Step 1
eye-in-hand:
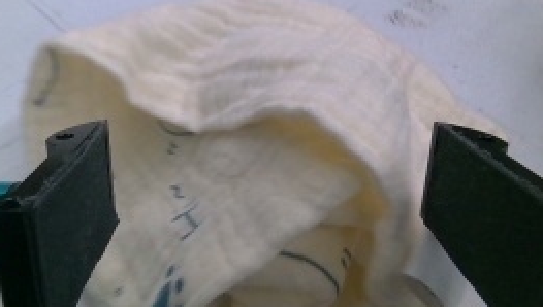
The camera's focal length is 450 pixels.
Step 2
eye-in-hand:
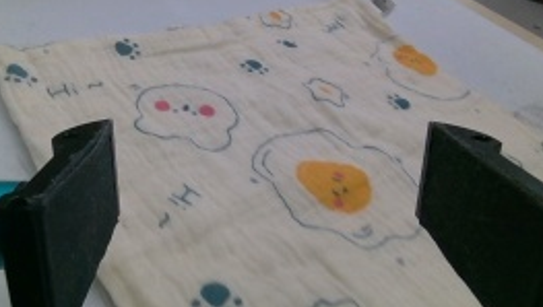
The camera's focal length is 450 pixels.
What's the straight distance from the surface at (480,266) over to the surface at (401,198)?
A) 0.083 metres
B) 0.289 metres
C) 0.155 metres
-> C
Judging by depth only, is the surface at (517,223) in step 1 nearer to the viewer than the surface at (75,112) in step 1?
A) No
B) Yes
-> B
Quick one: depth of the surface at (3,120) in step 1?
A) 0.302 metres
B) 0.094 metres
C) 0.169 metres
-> C
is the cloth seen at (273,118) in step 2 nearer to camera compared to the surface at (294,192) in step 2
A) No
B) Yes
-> A
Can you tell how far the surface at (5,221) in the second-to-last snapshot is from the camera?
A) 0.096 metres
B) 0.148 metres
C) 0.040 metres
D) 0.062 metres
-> D
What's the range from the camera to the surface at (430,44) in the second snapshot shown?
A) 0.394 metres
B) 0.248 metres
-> A
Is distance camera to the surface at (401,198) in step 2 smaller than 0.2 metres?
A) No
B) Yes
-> A
